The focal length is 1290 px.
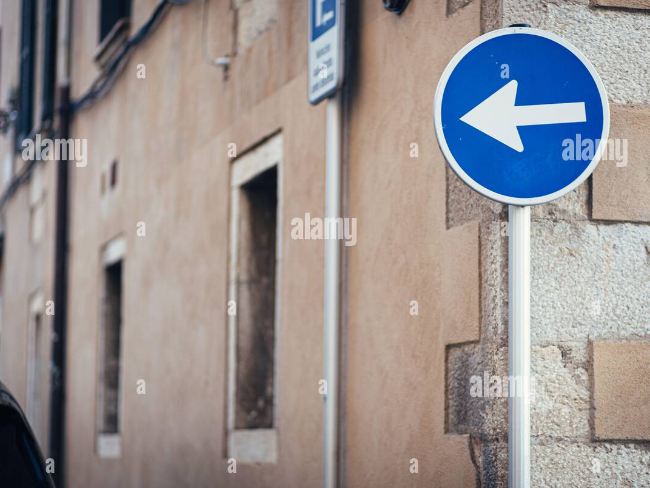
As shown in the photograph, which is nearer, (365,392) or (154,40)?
(365,392)

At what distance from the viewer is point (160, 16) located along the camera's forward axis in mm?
10848

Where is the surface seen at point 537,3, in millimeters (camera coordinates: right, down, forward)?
(918, -1036, 5594)

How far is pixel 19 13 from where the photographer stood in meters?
17.4

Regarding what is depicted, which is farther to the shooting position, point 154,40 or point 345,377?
point 154,40

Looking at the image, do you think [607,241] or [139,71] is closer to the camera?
[607,241]

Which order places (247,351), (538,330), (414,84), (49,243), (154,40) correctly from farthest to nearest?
(49,243) > (154,40) > (247,351) > (414,84) > (538,330)

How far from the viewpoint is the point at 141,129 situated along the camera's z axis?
11.5 m

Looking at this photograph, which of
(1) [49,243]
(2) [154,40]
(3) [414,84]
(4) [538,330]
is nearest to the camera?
(4) [538,330]

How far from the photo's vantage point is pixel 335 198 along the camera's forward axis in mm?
7019

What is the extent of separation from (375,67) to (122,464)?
584 cm

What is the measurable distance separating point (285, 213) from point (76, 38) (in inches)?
271

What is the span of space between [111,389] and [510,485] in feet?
28.1

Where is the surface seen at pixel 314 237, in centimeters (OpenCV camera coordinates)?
(-6, -4, 746)

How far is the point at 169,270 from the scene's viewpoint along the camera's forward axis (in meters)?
10.5

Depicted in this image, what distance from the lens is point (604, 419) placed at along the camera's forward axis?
5.35 m

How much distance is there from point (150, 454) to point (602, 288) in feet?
19.7

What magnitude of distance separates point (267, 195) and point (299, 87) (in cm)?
132

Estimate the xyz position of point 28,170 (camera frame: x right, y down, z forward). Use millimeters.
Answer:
(-3790, -935, 16539)

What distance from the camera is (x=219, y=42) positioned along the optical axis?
9.43 metres

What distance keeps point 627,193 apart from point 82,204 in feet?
30.0

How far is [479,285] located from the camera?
5542 mm

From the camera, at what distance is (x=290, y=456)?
25.2ft
